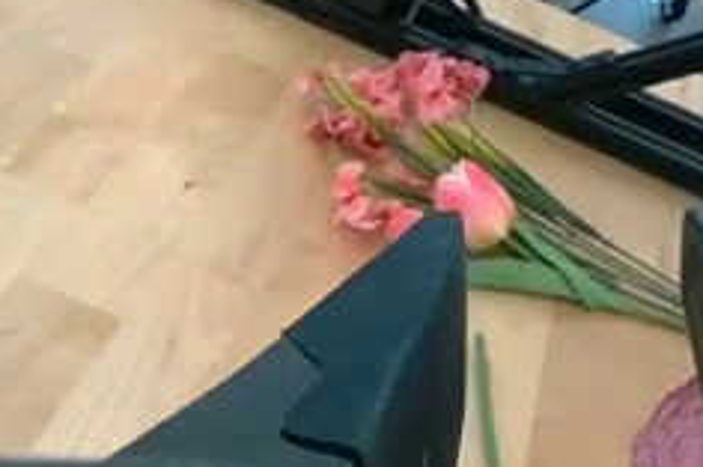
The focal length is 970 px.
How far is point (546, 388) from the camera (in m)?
0.489
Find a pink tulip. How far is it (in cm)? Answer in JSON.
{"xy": [487, 203], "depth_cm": 51.7}
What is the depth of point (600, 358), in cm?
52.2
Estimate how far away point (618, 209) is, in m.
0.640
